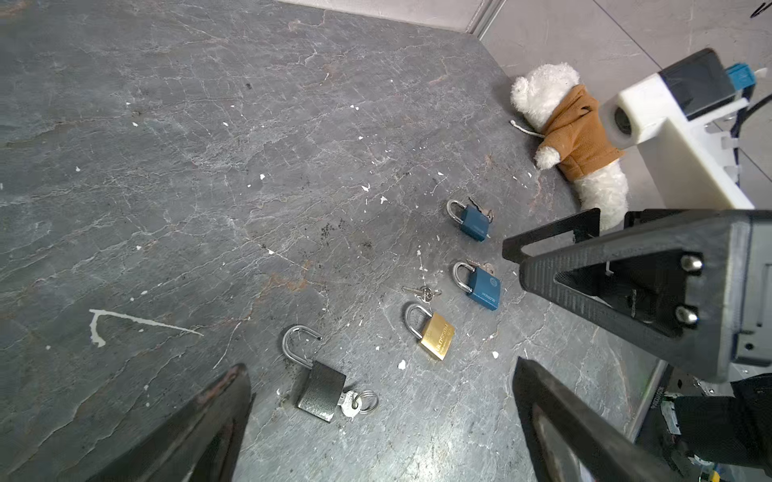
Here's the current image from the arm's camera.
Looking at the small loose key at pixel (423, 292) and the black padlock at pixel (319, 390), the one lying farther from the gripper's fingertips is the small loose key.
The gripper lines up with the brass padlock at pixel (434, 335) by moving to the right.
